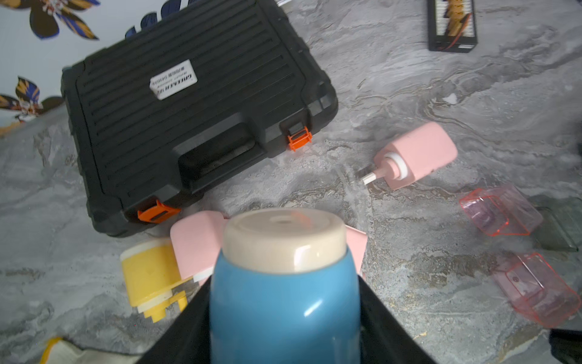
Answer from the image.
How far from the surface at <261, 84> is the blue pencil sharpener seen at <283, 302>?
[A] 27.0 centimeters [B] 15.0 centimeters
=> [A]
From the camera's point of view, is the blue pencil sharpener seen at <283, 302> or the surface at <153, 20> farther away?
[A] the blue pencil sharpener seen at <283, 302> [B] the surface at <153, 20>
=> [B]
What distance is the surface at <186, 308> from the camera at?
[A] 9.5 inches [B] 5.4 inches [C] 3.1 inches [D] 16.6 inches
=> [C]
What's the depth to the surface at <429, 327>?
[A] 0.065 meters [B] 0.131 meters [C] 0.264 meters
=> [C]
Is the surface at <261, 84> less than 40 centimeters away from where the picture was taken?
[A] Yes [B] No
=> [A]
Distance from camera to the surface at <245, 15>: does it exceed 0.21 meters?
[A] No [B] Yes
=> [B]
